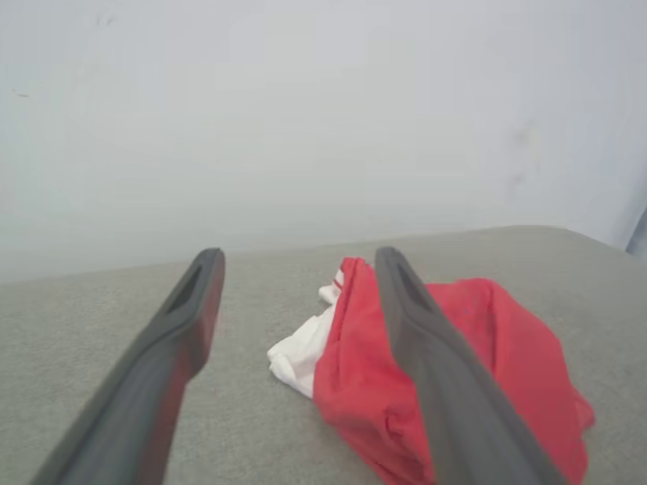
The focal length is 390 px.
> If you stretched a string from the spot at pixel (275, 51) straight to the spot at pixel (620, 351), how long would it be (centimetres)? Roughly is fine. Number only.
53
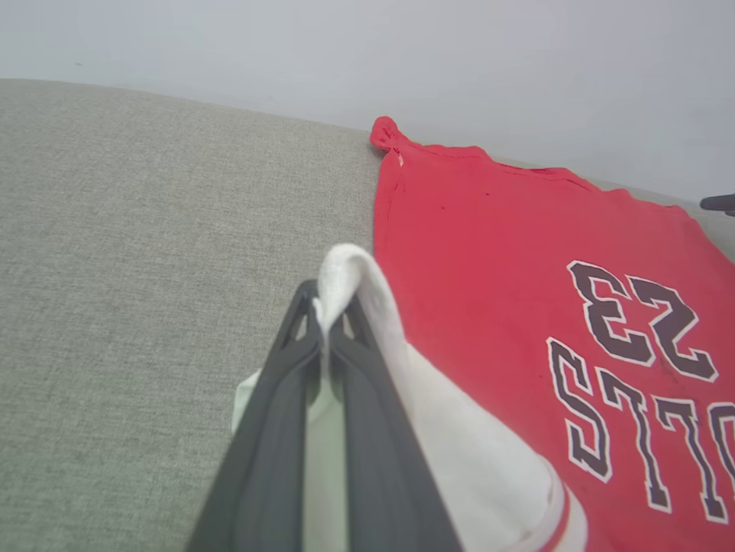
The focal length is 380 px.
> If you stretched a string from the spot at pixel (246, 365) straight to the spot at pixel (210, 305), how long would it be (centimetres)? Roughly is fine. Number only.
4
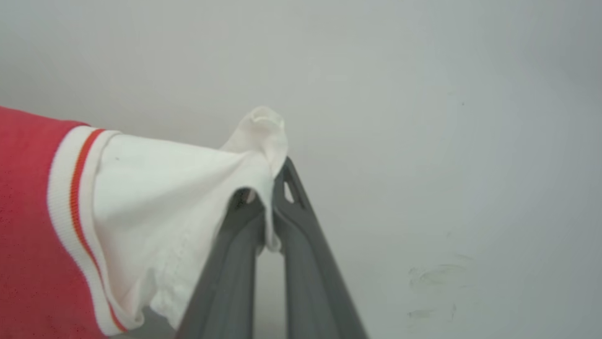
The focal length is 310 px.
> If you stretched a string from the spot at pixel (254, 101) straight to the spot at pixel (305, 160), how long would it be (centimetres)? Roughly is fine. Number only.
10
